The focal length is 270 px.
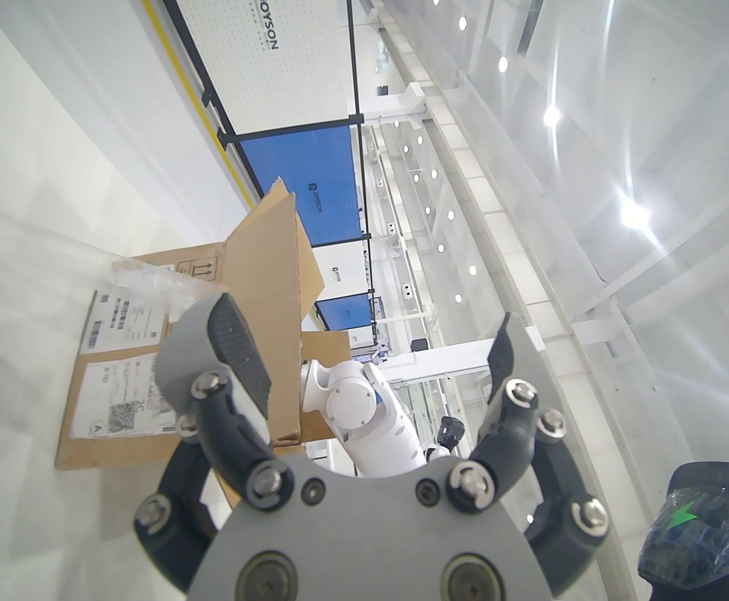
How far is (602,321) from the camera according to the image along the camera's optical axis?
159.19 inches

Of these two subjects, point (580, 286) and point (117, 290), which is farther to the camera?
point (580, 286)

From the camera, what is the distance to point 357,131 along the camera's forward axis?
2349mm

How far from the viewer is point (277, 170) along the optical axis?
2491 millimetres

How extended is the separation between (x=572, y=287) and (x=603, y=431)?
2.247 meters

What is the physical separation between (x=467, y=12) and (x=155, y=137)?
677.8cm

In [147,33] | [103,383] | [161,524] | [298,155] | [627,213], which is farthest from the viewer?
[627,213]

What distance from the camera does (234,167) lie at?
7.632ft

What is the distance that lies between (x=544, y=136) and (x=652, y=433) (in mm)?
4747

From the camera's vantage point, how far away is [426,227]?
7.355 meters

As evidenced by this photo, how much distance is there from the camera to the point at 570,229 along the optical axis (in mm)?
4150

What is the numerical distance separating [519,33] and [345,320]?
5692 millimetres

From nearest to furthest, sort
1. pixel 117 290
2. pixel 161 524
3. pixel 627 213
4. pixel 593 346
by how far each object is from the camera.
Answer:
pixel 161 524 → pixel 117 290 → pixel 627 213 → pixel 593 346

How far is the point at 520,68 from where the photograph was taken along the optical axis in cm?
433.0

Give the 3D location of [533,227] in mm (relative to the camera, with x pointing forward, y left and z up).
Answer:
(4822, -2900, 1298)

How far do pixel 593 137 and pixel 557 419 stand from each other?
5.053 metres

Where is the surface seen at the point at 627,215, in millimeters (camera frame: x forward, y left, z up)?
(3343, -3327, 1098)

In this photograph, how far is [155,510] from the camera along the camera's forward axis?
63mm

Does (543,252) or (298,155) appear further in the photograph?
(543,252)

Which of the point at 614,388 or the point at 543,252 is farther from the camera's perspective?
the point at 543,252

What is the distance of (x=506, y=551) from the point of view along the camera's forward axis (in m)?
0.049

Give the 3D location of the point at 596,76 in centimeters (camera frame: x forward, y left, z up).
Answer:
(320.9, -292.6, 292.9)

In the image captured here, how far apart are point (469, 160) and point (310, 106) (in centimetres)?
480.0
